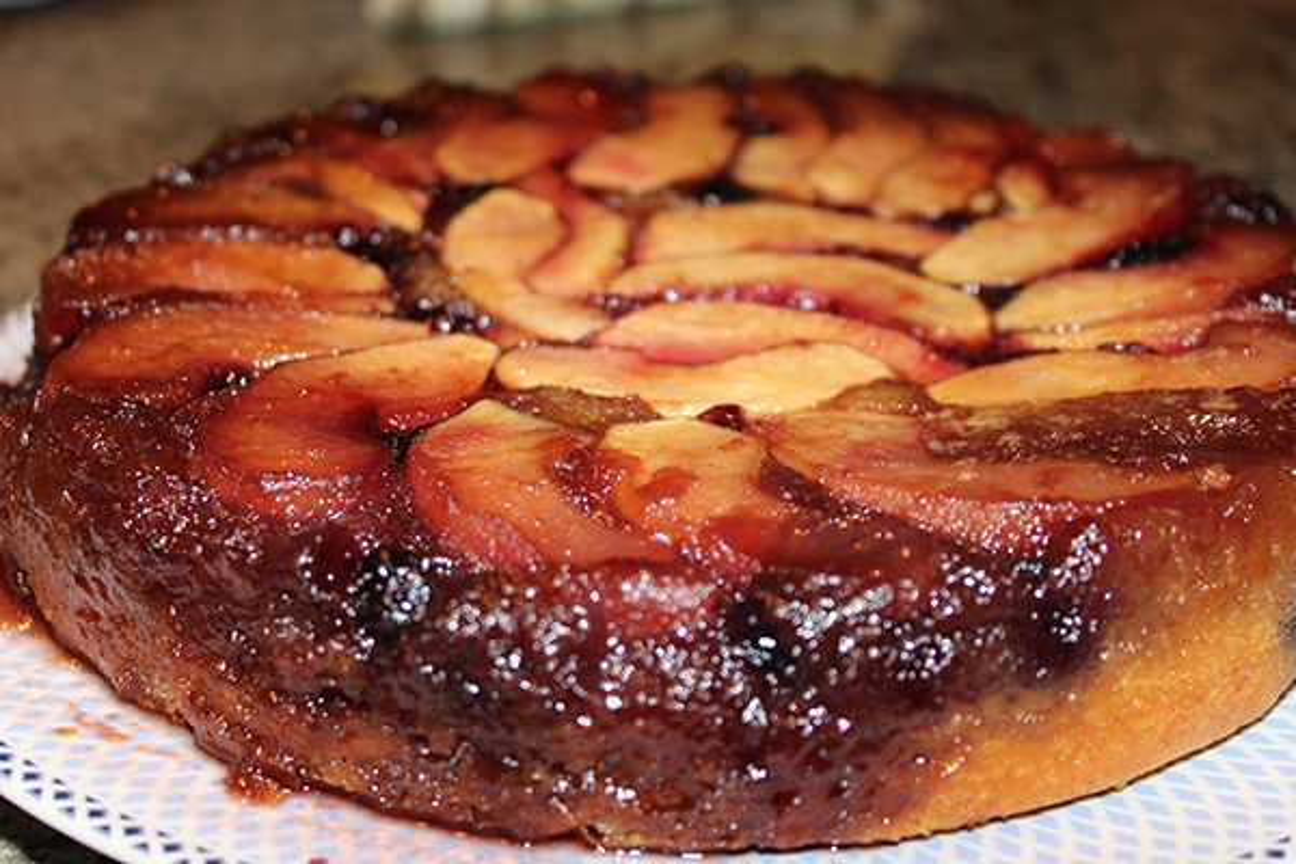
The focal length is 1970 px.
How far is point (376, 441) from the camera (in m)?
0.334
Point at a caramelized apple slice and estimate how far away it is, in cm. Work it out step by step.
Location: (951, 487)
Opposite edges: (770, 448), (1189, 482)
Span in the image = √((1189 - 770)² + (482 - 448)²) = 420 px
True span ≈ 6.8 cm
Depth = focal length · true span / span in the image = 1970 · 6.8 / 420 = 31.9 cm
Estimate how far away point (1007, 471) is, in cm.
32.0
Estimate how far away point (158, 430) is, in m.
0.336
